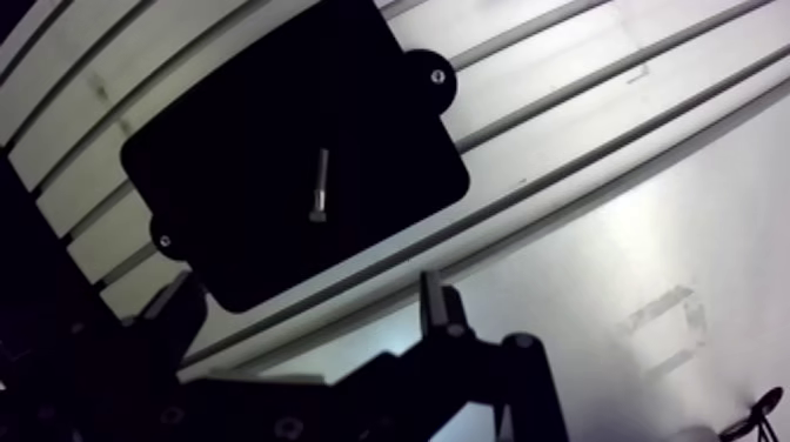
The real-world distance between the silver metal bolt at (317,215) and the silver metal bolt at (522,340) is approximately 189 millimetres.
